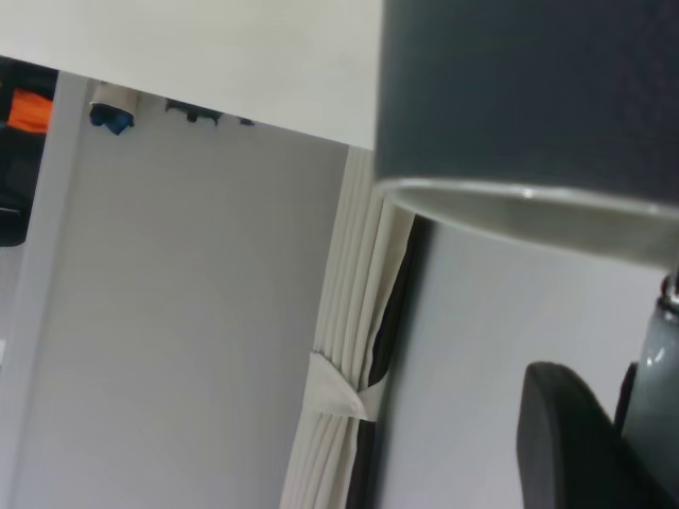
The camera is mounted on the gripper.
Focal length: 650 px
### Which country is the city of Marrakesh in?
Marrakesh is in Morocco.

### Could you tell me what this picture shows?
It is a tilted view of a room with a tied-back cream curtain against pale walls, and a large grey, round-rimmed object close to the camera.

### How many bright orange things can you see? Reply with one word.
One

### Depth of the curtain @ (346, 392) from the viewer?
1.20 m

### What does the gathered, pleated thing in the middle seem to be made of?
It seems to be made of fabric.

